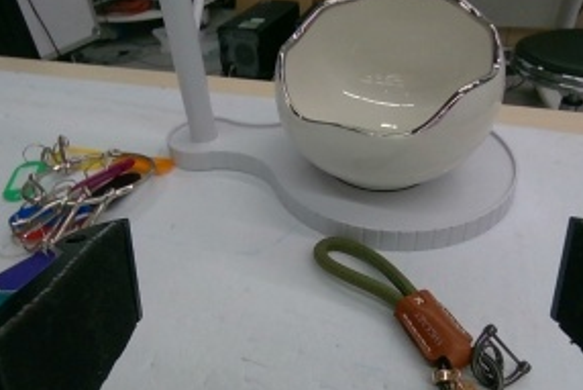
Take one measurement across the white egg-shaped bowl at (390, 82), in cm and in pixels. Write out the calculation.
Actual size ≈ 12.5 cm
Opposite edges: (276, 83), (504, 83)
Apparent size = 504 - 276 = 228 px
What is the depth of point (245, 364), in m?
0.208
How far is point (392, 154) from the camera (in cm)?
23.3
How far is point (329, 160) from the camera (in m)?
0.253
